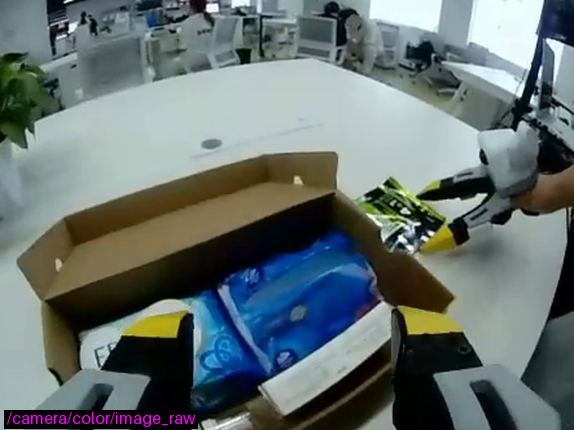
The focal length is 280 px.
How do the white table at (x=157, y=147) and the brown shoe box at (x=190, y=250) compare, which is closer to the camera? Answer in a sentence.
The brown shoe box sits closer.
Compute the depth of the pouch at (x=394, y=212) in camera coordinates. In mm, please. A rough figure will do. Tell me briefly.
Estimated at 370 millimetres.
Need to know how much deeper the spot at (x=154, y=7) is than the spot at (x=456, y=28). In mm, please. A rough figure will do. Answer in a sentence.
It's 1142 millimetres deeper.
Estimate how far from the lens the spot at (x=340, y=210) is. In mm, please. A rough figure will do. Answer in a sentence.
That's 263 millimetres.
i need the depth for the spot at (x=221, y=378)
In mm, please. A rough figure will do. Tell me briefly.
About 168 millimetres from the camera.
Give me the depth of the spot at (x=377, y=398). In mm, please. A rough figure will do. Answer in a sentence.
That's 197 millimetres.
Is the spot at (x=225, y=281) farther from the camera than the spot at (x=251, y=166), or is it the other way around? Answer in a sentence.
I'd go with the spot at (x=251, y=166).
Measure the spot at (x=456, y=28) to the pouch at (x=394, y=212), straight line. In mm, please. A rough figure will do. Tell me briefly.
roughly 5089 millimetres
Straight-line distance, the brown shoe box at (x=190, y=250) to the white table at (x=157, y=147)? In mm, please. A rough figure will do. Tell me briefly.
Best guess: 363 millimetres.
